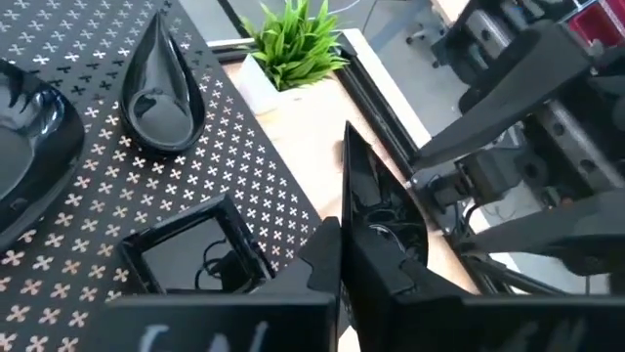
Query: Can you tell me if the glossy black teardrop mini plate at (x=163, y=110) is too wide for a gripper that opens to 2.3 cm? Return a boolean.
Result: true
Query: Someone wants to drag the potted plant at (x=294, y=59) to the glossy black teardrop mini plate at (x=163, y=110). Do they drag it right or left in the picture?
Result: left
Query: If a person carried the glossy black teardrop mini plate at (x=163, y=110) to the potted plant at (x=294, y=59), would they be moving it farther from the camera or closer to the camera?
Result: farther
